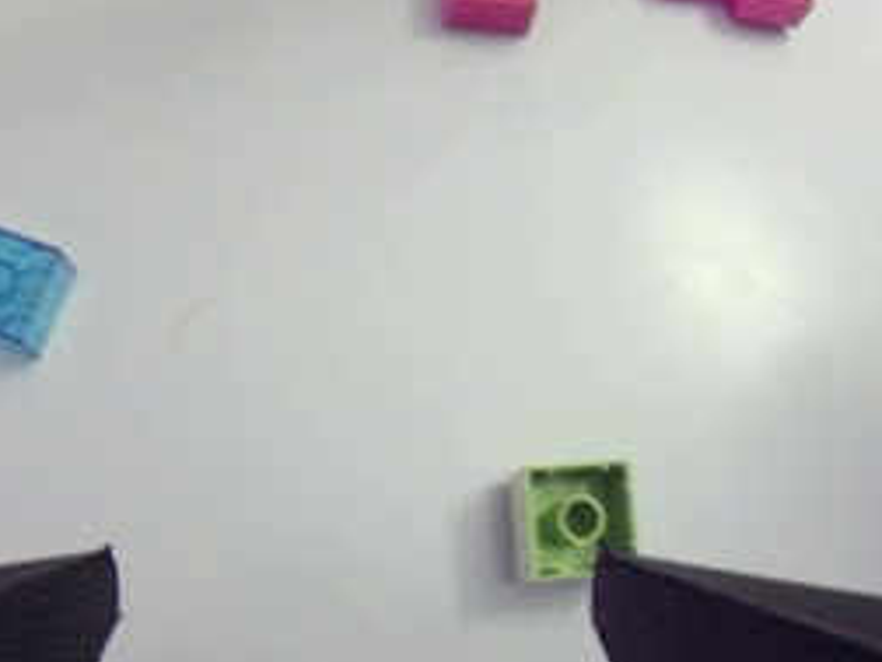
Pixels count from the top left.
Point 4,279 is 1.9 centimeters above the table.
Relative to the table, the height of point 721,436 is 0.0 centimeters.
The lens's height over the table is 23.0 centimeters.
